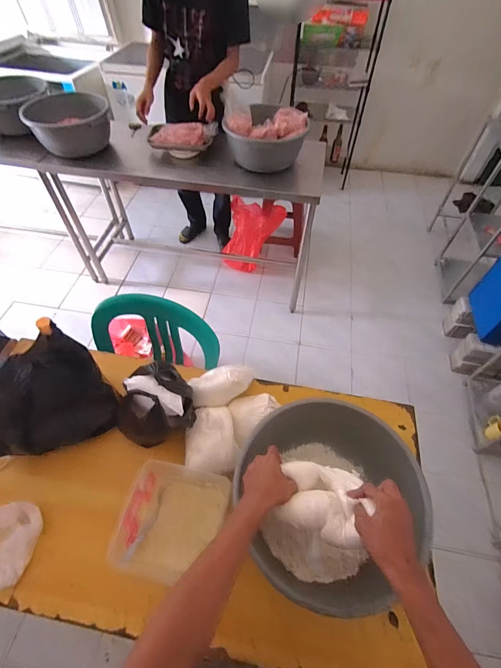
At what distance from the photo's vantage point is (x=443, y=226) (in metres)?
2.152

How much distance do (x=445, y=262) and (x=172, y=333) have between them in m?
1.970

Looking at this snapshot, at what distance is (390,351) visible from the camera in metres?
1.828

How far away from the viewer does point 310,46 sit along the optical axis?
7.171 ft

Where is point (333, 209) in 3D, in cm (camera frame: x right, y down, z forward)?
(68.0, -101.4, 263.9)

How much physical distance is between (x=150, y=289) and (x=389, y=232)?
6.005 feet

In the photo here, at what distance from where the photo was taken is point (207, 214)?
8.088ft

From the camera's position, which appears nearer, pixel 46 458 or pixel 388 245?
pixel 46 458

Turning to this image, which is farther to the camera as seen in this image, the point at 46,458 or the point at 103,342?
the point at 103,342

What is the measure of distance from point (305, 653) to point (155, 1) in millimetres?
2220

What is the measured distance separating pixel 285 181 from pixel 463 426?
1.567 meters

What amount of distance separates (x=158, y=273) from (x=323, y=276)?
1.133 meters

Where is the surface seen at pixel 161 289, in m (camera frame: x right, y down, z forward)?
(-0.599, -0.301, 2.176)

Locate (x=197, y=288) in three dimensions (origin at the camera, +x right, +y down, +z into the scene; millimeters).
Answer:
(-349, -303, 2142)

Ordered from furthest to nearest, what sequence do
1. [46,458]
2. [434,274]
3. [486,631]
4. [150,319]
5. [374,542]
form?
1. [434,274]
2. [486,631]
3. [150,319]
4. [46,458]
5. [374,542]

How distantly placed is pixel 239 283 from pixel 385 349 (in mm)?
993

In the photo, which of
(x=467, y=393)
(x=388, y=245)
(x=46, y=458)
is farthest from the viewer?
(x=388, y=245)

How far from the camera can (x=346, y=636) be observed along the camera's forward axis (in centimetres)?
62.4

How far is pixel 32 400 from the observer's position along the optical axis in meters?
0.691

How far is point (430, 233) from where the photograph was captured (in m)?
2.377

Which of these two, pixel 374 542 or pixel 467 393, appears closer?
pixel 374 542

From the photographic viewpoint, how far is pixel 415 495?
64.2cm

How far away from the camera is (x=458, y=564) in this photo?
1549 mm
